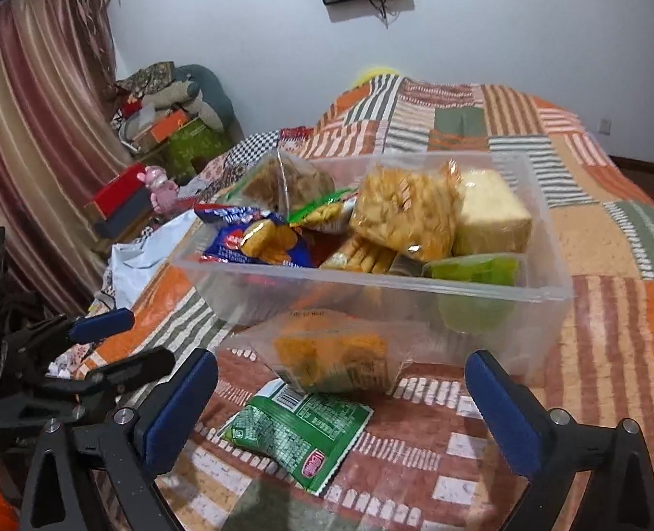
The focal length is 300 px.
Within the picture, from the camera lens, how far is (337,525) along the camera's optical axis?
0.10 meters

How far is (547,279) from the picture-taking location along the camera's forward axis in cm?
11.2

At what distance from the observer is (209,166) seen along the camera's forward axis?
113.7 centimetres

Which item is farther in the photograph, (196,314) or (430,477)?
(196,314)

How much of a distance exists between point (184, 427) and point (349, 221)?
17.8cm

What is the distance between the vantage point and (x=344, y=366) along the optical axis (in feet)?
0.43

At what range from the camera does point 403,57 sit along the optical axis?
1148mm

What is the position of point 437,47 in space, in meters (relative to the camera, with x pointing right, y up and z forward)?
(0.506, 1.039, 1.054)

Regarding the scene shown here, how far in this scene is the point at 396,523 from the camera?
94 mm

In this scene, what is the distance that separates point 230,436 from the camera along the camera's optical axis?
14.0 centimetres

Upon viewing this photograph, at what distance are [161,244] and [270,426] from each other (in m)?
0.73

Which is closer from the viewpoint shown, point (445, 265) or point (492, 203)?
point (445, 265)

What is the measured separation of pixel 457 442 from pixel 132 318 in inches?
9.21

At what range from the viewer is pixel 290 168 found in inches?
9.62

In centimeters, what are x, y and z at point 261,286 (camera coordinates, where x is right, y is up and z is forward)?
(-3.8, -1.2, 17.0)

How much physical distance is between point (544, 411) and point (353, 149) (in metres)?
0.51

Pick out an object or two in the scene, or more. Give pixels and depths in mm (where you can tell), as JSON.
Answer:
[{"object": "pale yellow block", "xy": [490, 215], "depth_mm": 158}, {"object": "blue packet", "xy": [246, 239], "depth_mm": 191}, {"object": "green snack packet", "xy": [295, 432], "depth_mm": 131}, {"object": "lime green pack", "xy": [473, 266], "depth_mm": 134}, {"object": "clear plastic box", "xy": [516, 290]}, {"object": "striped curtain", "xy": [27, 136]}]

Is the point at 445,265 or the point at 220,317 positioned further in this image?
the point at 220,317
